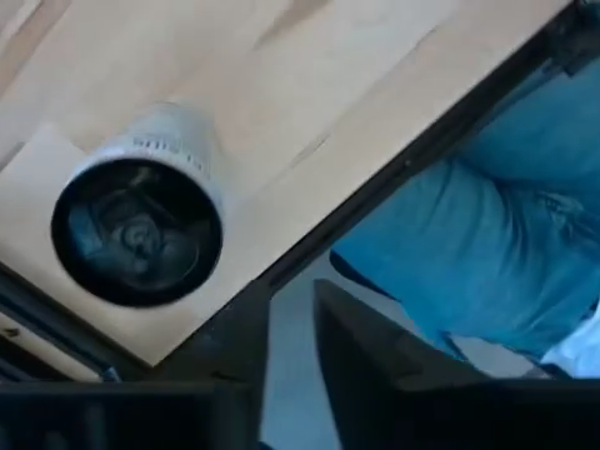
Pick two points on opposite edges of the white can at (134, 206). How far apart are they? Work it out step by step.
Actual size ≈ 5.2 cm
Edges: (54, 213), (220, 199)
Size in pixels = √((220 − 54)² + (213 − 199)²) = 167 px
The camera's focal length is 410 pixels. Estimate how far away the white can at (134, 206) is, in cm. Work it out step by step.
Depth = focal length × actual size / size in pixels = 410 × 5.2 / 167 = 12.8 cm
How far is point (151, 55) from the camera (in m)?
0.253
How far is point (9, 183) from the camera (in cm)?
27.0
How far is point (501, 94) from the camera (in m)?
0.284
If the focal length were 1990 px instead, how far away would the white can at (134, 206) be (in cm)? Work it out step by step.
Depth = focal length × actual size / size in pixels = 1990 × 5.2 / 167 = 62.0 cm
